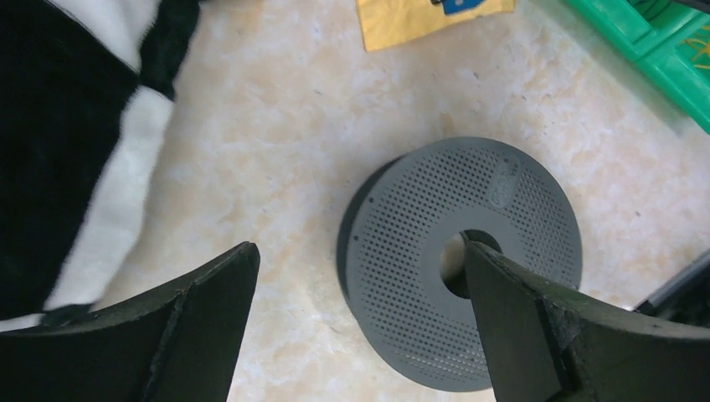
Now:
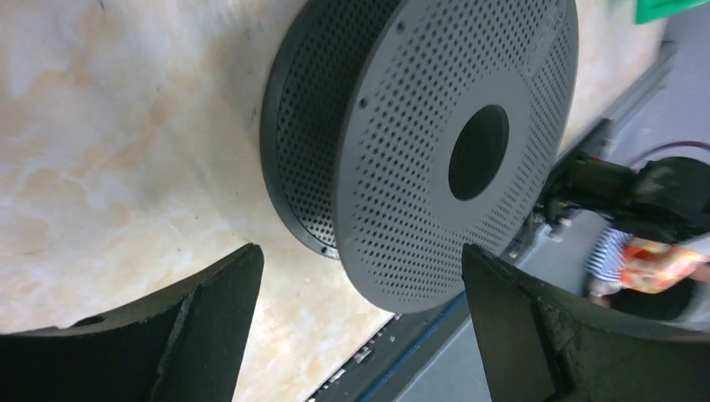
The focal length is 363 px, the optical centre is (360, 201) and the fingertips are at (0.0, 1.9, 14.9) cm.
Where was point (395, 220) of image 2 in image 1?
[401, 308]
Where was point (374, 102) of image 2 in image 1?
[362, 237]
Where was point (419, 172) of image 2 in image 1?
[408, 275]
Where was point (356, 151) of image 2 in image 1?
[356, 261]
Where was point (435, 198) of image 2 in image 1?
[432, 295]
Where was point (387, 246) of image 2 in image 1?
[400, 326]
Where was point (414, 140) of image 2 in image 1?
[397, 255]
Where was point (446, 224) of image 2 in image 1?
[451, 315]
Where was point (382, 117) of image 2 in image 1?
[370, 243]
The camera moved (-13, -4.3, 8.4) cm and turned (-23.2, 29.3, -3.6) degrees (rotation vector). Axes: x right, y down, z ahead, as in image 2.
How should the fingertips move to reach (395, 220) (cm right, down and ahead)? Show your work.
Match in image 1: (401, 308)
Lens distortion: small
Without the rotation = (401, 308) rotated by (23.2, -29.3, 3.6) degrees = (204, 153)
Shift in x = 204 - 395 = -191 px
Pixels from centre = 204 - 360 = -156 px
Depth = (focal length · move right - pixels from centre · move ahead) / shift = (363 · (-13) - (-156) · 8.4) / (-191) = (-4719 - (-1310.4)) / (-191) = -3408.6 / (-191) = 17.8 cm
Right of the camera = (x - centre x) · depth / focal length = (395 - 360) · 17.8 / 363 = 1.7 cm
Down from the camera = (y - centre y) · depth / focal length = (220 - 201) · 17.8 / 363 = 0.9 cm
Offset = (right, down, depth) - fingertips = (1.7, 0.9, 17.8) - (0.0, 1.9, 14.9) = (1.7, -1.0, 2.9) cm
Would closing now pinch that exact spot? no
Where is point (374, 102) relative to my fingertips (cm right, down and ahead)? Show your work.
Match in image 1: (362, 237)
Lens distortion: small
Without the rotation = (362, 237) rotated by (23.2, -29.3, 3.6) degrees = (153, 70)
Shift in x = 153 - 374 = -221 px
Pixels from centre = 153 - 360 = -207 px
Depth = (focal length · move right - pixels from centre · move ahead) / shift = (363 · (-13) - (-207) · 8.4) / (-221) = (-4719 - (-1738.8)) / (-221) = -2980.2 / (-221) = 13.5 cm
Right of the camera = (x - centre x) · depth / focal length = (374 - 360) · 13.5 / 363 = 0.5 cm
Down from the camera = (y - centre y) · depth / focal length = (102 - 201) · 13.5 / 363 = -3.7 cm
Offset = (right, down, depth) - fingertips = (0.5, -3.7, 13.5) - (0.0, 1.9, 14.9) = (0.5, -5.6, -1.4) cm
Would closing now pinch that exact spot? no
